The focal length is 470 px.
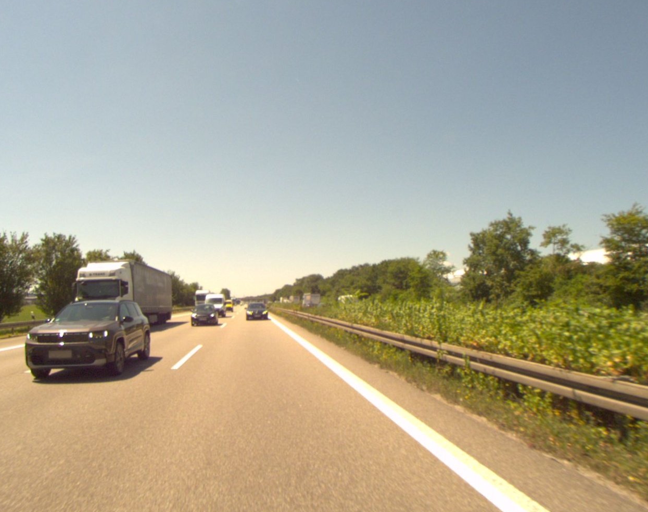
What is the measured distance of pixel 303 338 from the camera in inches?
765

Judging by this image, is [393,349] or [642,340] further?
[393,349]

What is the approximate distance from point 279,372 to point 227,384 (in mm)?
1869

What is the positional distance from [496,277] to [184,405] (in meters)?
50.3

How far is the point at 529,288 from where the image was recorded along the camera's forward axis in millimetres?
46878

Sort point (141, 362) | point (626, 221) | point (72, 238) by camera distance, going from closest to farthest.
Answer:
point (141, 362)
point (626, 221)
point (72, 238)

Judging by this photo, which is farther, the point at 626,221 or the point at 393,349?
the point at 626,221

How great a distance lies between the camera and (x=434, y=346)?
8994mm

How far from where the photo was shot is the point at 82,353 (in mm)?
8668

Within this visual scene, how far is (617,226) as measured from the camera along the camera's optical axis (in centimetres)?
3664

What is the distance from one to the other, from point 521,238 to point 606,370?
49.7 metres

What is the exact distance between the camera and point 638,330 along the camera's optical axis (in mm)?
6249

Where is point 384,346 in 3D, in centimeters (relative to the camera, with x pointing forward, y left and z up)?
(1205, -139, -229)

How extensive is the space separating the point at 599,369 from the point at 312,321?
22.0 meters

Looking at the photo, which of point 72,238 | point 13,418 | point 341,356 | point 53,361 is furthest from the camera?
point 72,238

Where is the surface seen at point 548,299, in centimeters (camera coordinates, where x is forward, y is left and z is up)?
(4572, -1935, -417)

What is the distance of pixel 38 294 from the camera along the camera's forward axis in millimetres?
39700

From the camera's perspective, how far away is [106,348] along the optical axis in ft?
29.3

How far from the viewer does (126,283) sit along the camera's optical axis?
23.9 meters

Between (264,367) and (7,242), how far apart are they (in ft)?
89.2

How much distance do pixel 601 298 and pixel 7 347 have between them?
3852cm

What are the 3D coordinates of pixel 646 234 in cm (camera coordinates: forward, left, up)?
(3550, -2069, 112)

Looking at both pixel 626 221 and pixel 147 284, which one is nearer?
pixel 147 284
